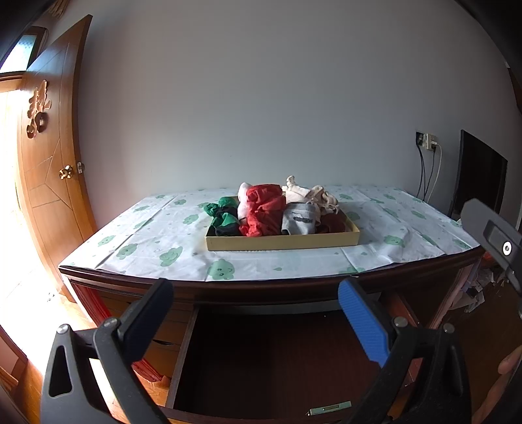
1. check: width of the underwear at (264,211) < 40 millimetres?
No
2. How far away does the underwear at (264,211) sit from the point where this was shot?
Around 395 millimetres
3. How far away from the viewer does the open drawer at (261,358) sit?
Around 307 millimetres
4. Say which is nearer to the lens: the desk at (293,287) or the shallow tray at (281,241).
The desk
